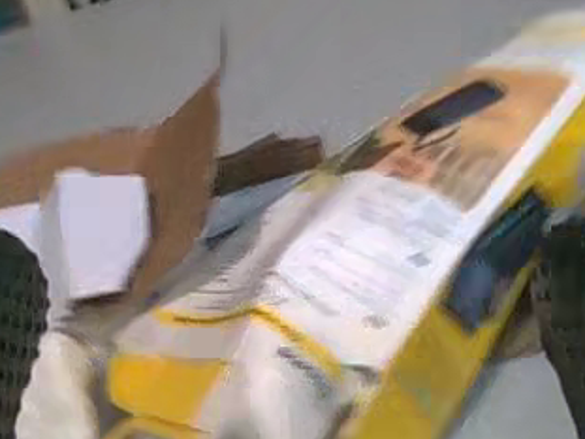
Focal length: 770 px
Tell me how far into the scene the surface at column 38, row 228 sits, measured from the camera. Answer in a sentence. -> The depth of the surface at column 38, row 228 is 280 mm.
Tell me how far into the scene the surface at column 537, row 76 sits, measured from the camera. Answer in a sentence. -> The depth of the surface at column 537, row 76 is 235 mm.
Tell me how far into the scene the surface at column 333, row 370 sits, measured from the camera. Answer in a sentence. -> The depth of the surface at column 333, row 370 is 178 mm.
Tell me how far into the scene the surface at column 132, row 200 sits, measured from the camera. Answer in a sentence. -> The depth of the surface at column 132, row 200 is 282 mm.
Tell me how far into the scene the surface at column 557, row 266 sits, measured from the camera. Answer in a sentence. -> The depth of the surface at column 557, row 266 is 98 mm.
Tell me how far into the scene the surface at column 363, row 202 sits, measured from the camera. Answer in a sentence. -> The depth of the surface at column 363, row 202 is 215 mm.
